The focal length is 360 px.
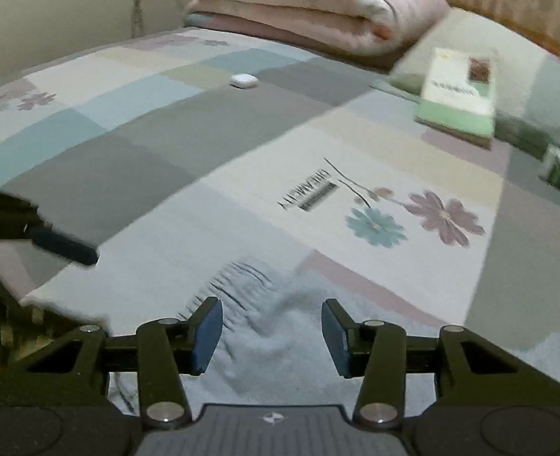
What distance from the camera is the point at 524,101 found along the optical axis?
60.2 cm

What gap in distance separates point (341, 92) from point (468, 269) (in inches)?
20.08

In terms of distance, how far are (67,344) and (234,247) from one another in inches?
11.31

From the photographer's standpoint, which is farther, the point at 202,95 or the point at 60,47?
the point at 60,47

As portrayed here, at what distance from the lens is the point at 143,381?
0.216ft

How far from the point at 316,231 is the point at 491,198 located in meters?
0.296

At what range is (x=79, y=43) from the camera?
1365 mm

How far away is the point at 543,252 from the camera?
0.393 metres

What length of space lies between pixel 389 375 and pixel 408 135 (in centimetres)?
60.7

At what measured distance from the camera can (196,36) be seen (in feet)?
3.582

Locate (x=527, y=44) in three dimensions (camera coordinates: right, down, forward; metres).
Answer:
(0.604, -0.443, 0.645)

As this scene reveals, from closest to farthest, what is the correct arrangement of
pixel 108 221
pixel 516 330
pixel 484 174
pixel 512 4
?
pixel 516 330 → pixel 108 221 → pixel 484 174 → pixel 512 4

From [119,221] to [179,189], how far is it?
85mm

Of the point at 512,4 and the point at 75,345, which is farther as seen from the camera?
the point at 512,4

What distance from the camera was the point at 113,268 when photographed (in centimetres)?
32.6

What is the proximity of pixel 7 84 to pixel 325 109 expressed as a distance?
0.877 meters

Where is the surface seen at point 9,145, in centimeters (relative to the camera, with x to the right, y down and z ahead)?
(-47.7, -14.4, 49.7)

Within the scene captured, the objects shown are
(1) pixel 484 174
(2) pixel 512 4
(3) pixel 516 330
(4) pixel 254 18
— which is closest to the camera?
(3) pixel 516 330

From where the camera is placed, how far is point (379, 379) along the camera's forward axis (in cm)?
6.9

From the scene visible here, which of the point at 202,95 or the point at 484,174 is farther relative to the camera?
the point at 202,95

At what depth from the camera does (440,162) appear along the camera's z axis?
1.787 feet

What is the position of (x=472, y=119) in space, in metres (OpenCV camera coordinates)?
(0.381, -0.212, 0.621)

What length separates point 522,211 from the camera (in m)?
0.462
